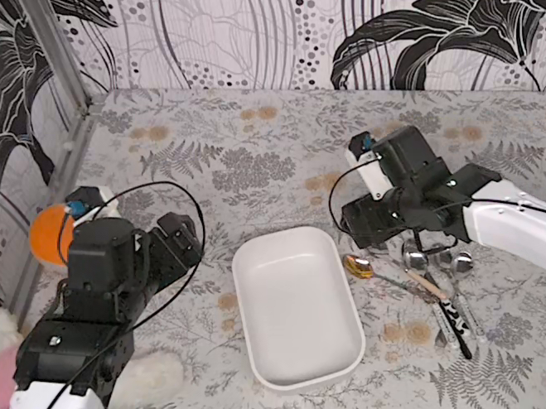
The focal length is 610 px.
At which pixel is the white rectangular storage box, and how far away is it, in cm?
(300, 309), 94.0 cm
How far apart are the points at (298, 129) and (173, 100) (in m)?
0.27
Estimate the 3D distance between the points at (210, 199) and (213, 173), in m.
0.06
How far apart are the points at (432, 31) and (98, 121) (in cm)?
68.6
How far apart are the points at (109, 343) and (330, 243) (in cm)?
45.4
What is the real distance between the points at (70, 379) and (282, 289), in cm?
47.7
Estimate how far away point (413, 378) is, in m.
0.88
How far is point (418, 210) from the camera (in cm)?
69.7
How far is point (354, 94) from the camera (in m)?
1.25
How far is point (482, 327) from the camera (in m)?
0.92
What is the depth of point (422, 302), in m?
0.94
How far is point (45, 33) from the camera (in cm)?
111.7
